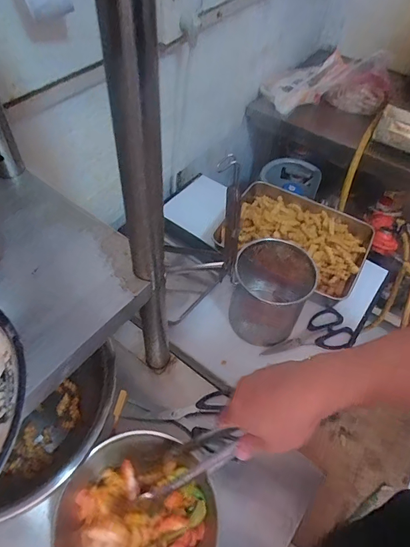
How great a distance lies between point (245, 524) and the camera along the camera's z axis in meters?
1.130

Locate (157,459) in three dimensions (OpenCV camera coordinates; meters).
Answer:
(-0.063, 0.242, 0.516)

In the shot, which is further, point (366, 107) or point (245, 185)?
point (245, 185)

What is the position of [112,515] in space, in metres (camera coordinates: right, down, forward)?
(-0.110, 0.287, 0.471)

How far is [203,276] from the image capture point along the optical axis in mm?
873

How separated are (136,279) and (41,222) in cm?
16.6

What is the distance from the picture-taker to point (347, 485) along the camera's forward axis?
1.255m

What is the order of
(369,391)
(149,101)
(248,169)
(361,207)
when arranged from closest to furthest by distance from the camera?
(149,101) < (369,391) < (248,169) < (361,207)

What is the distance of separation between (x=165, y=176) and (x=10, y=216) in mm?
542

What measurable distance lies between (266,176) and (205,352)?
69.4cm

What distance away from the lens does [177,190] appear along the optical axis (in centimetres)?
100.1

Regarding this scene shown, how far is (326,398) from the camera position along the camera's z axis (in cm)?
35.9

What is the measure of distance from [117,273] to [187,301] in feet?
1.348

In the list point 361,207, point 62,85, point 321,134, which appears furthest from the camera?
point 361,207

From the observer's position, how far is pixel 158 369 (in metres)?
0.615

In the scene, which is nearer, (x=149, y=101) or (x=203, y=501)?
(x=149, y=101)

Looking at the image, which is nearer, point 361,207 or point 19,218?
point 19,218

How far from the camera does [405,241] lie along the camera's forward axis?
1188 mm

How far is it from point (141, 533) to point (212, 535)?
86 millimetres

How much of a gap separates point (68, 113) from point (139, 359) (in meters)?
0.428

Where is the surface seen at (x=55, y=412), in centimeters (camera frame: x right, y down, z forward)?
(-21.6, 20.1, 56.5)

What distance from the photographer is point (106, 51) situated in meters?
0.241

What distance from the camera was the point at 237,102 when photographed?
109.0 centimetres
